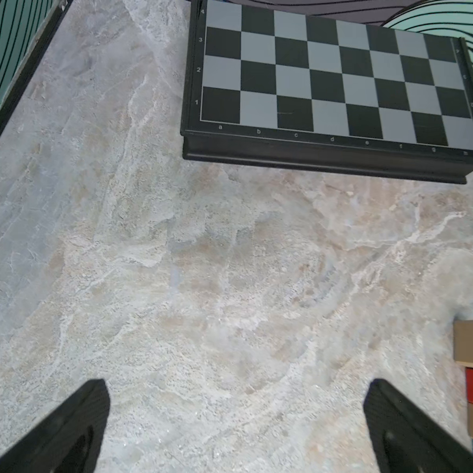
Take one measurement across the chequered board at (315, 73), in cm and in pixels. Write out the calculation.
True size ≈ 31.8 cm
Edges: (204, 60), (466, 92)
Size in pixels = √((466 − 204)² + (92 − 60)²) = 264 px
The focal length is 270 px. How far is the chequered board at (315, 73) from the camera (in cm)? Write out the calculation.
Distance = focal length × true size / size in pixels = 270 × 31.8 / 264 = 32.5 cm
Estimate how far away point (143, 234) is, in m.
0.271
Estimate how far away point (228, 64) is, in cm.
29.2
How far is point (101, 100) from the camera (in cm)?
30.6
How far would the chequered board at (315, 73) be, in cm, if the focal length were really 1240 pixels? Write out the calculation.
Distance = focal length × true size / size in pixels = 1240 × 31.8 / 264 = 149.4 cm
